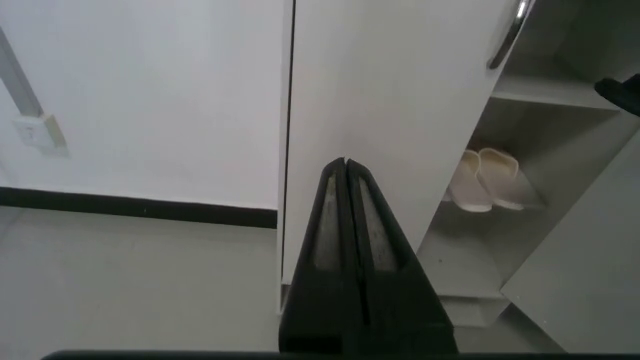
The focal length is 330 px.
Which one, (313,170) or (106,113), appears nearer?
(313,170)

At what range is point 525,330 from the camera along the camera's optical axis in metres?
0.771

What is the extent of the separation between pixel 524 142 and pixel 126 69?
0.800 meters

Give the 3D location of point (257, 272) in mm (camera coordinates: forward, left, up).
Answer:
(800, 148, -219)

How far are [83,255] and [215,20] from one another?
25.25 inches

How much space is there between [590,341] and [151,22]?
37.65 inches

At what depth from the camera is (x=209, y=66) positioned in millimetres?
626

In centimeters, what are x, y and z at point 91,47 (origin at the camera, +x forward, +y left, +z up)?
(60.8, 42.2, 25.2)

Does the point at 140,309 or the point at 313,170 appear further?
the point at 140,309

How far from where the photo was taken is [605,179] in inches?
18.02

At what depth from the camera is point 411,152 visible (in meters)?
0.426

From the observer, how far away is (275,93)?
0.656m

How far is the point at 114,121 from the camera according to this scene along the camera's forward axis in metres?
0.704

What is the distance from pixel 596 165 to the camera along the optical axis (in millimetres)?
489

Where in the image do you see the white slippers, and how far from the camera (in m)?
[488, 180], 0.600 m

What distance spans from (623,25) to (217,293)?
2.865ft

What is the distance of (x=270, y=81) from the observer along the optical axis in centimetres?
64.1

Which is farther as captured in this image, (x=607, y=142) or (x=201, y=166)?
(x=201, y=166)
